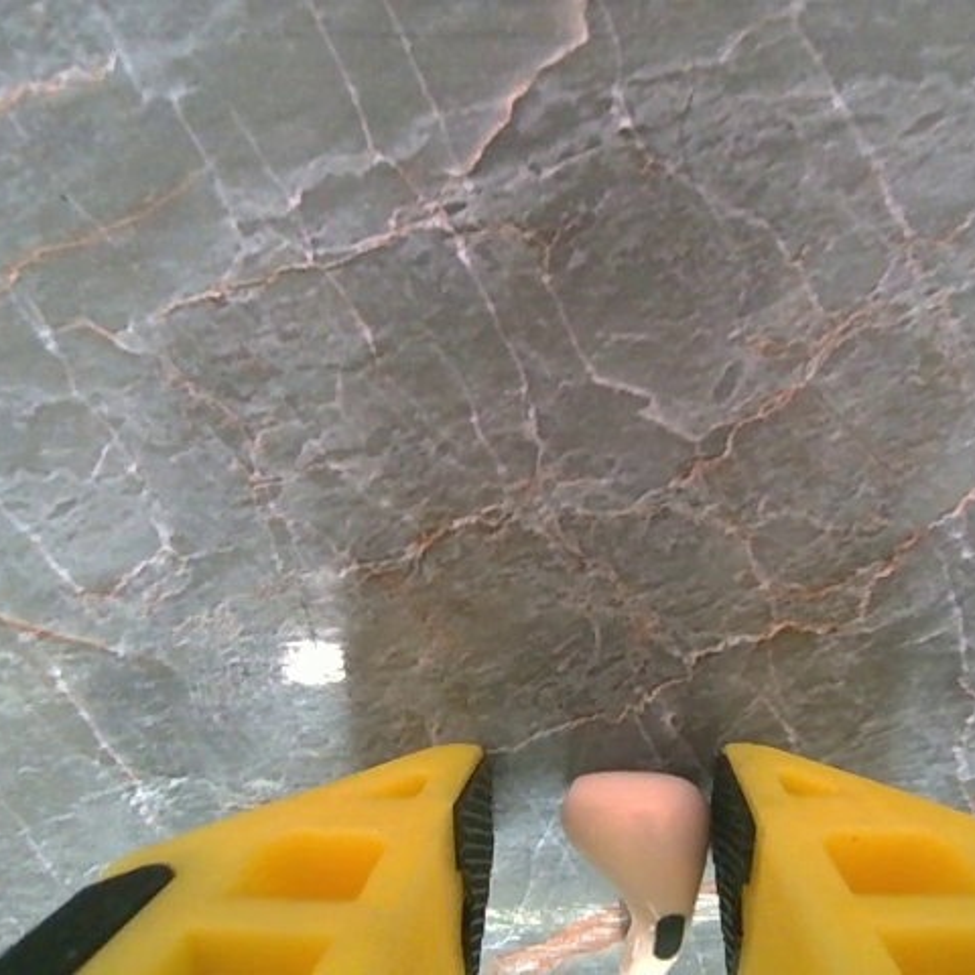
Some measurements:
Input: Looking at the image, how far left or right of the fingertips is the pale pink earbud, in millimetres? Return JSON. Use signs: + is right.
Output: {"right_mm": 3}
